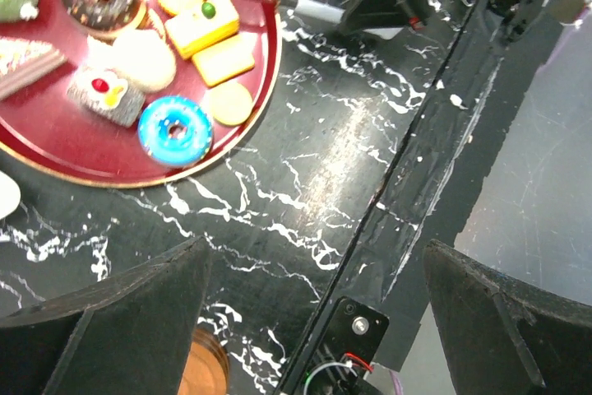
Operator: Is the dark red tray at column 67, row 141 closer to the image's right edge than to its left edge?
Robot: No
Operator: If a hand at the photo's centre reaches for the dark red tray at column 67, row 141, does it go right or left?
Robot: Left
